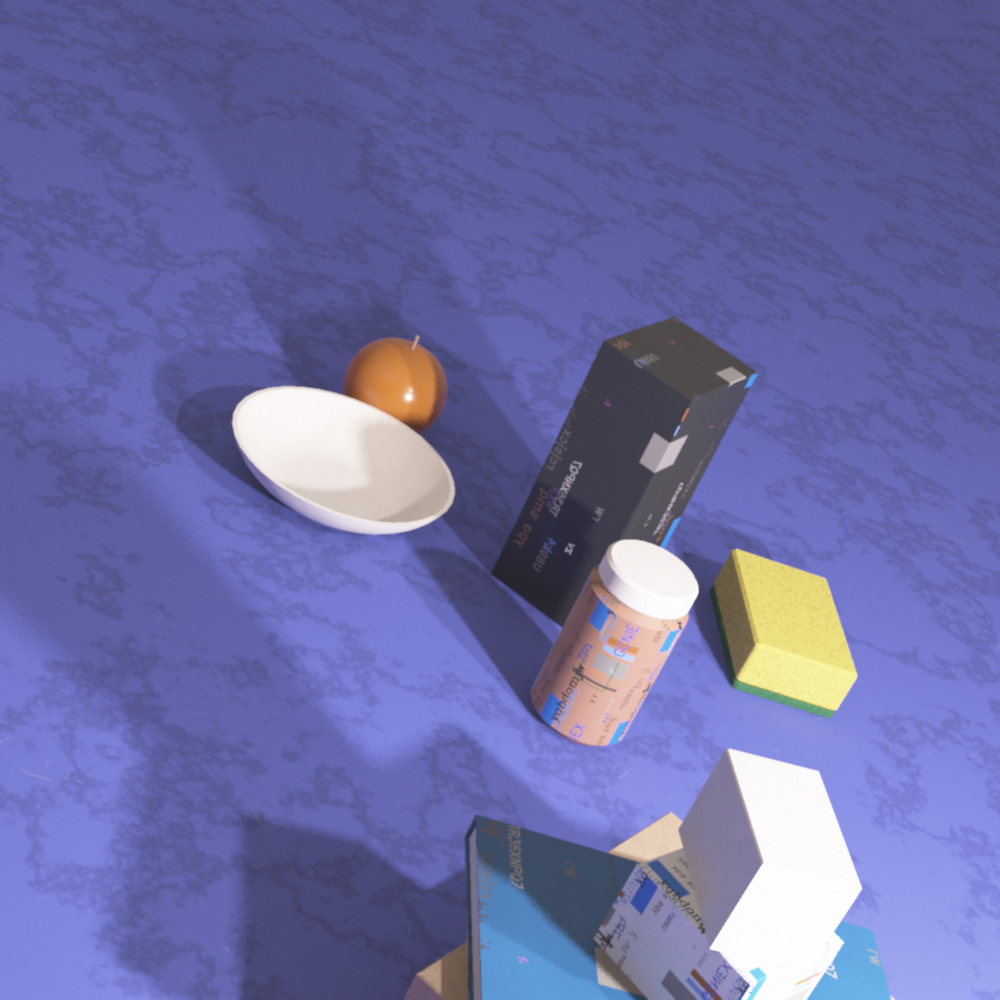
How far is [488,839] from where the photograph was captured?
0.868 meters

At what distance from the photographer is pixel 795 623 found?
49.40 inches

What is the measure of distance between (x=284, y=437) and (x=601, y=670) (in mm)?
292

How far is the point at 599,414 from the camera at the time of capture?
1.161 metres

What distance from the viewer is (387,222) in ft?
5.344

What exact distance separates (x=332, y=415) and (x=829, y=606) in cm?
35.1

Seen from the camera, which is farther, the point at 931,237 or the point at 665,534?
the point at 931,237

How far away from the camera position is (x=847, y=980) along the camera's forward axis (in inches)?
34.86

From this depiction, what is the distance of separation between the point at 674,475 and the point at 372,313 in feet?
1.229

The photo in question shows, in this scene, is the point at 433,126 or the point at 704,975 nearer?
the point at 704,975

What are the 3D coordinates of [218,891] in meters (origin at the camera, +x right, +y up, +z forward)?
(-0.131, -0.182, 0.907)

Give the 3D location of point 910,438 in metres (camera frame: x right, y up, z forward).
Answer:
(0.355, 0.053, 1.687)

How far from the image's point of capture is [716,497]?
1.446 metres

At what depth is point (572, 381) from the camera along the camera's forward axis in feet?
4.969

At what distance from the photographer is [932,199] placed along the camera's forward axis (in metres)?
2.325

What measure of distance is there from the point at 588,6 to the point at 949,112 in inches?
23.33

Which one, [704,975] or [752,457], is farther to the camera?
[752,457]
